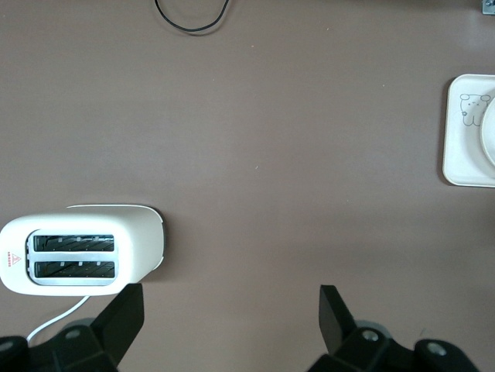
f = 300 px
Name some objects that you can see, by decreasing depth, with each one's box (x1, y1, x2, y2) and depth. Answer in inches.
- white rectangular tray: [443, 74, 495, 188]; 23.5 in
- white toaster: [0, 205, 166, 296]; 19.0 in

